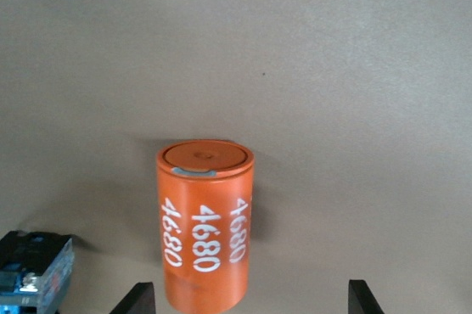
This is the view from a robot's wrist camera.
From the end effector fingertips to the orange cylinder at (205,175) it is 6 cm.
